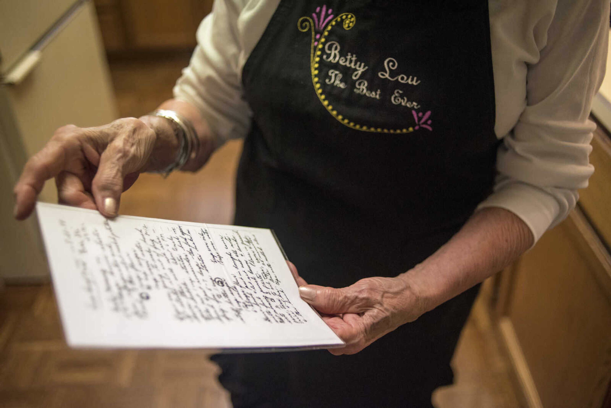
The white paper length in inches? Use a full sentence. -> Based on the photo, the length of the white paper is estimated at 9.8 inches.
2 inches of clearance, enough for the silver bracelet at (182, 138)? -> no
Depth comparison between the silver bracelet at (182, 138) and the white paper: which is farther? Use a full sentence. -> Of the pair the silver bracelet at (182, 138) and the white paper, the one farther out is the silver bracelet.
